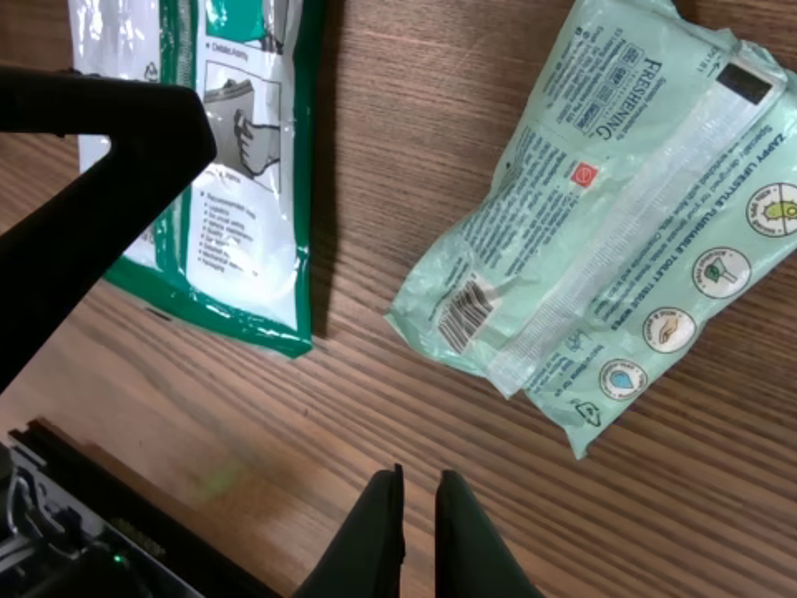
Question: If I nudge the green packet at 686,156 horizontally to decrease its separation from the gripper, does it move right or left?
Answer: left

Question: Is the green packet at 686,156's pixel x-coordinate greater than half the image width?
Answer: yes

